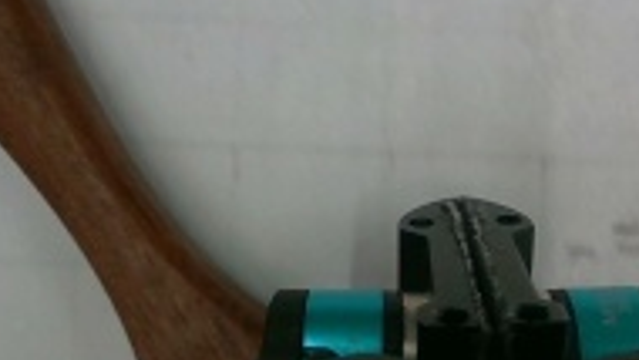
Compute the norm of the vector from the surface at [415, 317] to the surface at [65, 351]. Give it in centimeters.
Answer:
approx 6.8 cm
how far the surface at [633, 344] from the surface at [479, 82]
Give it in centimeters.
Answer:
About 5.4 cm.
what depth is the surface at [415, 317] at
Give it in centimeters.
Answer:
That's 7.1 cm.
